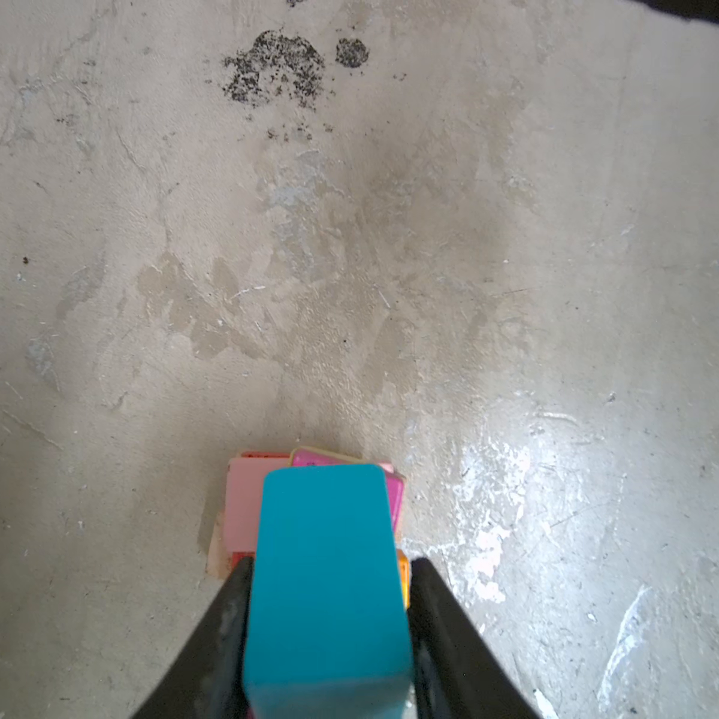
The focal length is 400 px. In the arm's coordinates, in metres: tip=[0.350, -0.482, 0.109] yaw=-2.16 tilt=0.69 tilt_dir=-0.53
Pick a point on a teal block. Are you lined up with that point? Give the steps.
Teal block: at (325, 579)
Where the gripper would land if it went straight down: (331, 588)
Offset right in the picture ~ 0.000 m
Offset up in the picture ~ 0.006 m
Picture right, in the arm's axes = (cos(yaw), sin(yaw)) = (cos(-2.16), sin(-2.16)) = (-0.556, -0.831)
Picture up, in the arm's axes = (-sin(yaw), cos(yaw)) = (0.831, -0.556)
Move = offset right * picture right + offset up * picture up = 0.000 * (-0.556, -0.831) + 0.006 * (0.831, -0.556) = (0.005, -0.003) m
New position = tip + move = (0.350, -0.482) + (0.005, -0.003) = (0.355, -0.485) m
Length of the move = sqrt(0.005**2 + (-0.003)**2) = 0.006 m
Lined up (within 0.02 m)? 0.006 < 0.02, so yes
